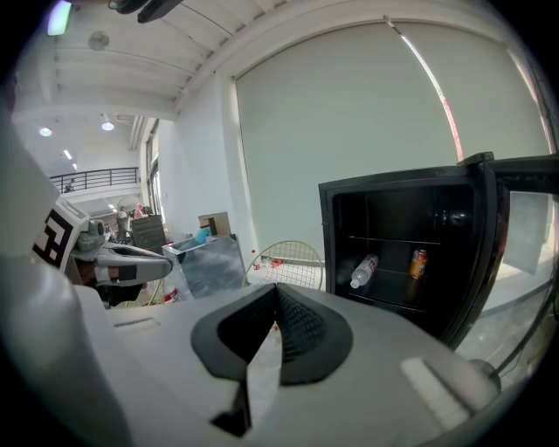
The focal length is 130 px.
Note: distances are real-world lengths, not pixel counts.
The segment joining pixel (351, 181) and pixel (232, 176) has a length of 105 cm.
Relative to the camera, pixel (249, 105) sits at a depth of 106 cm.
In the comparison between pixel (380, 118) and pixel (166, 300), the closer to the camera is pixel (380, 118).
Of pixel (207, 110) and pixel (351, 181), the one in front from the camera's view is pixel (351, 181).
The estimated depth of pixel (256, 163) from the camera is 116 cm.
Seen from the camera, pixel (232, 176) lies at a depth of 112 cm.
Measured in 3D, the distance from pixel (249, 105) to pixel (380, 118) is 115 cm.
